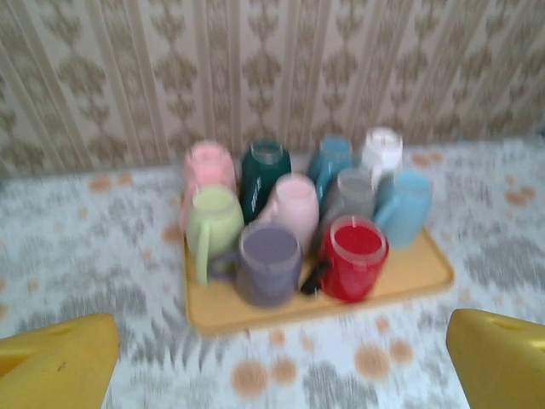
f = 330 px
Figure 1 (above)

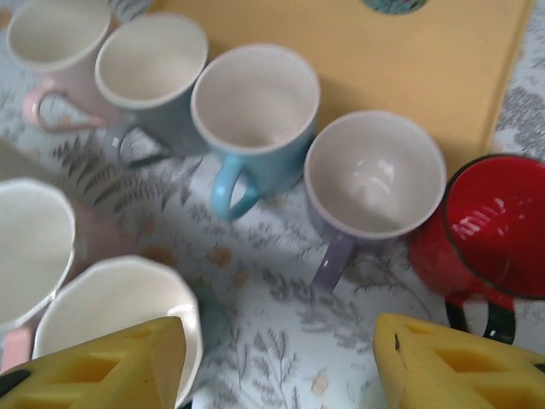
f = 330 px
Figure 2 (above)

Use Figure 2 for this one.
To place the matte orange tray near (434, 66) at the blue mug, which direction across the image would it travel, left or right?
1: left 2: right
1
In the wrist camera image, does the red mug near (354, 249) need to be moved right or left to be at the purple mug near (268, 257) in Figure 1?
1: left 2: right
1
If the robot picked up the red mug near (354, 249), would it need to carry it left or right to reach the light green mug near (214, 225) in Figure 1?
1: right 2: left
2
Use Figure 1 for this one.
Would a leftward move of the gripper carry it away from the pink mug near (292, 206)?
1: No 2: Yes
2
